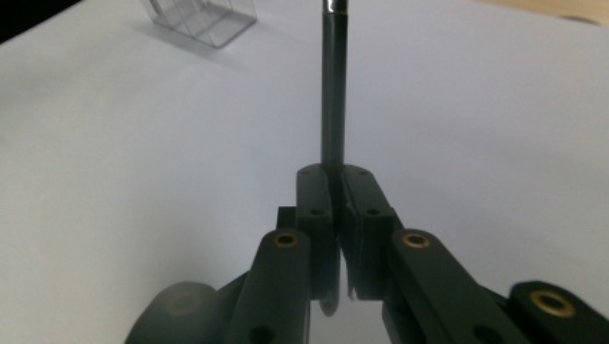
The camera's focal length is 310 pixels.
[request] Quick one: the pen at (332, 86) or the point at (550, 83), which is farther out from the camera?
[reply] The point at (550, 83) is the farther one.
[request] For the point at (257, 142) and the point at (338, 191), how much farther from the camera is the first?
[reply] It's 5.5 inches deeper.
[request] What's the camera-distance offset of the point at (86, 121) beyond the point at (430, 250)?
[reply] Close to 8.3 inches.
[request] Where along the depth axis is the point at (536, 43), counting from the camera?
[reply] Depth: 9.1 inches.
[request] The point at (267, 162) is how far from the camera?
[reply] Close to 8.3 inches.
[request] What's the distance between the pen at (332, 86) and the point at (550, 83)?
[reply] They're about 8.1 inches apart.
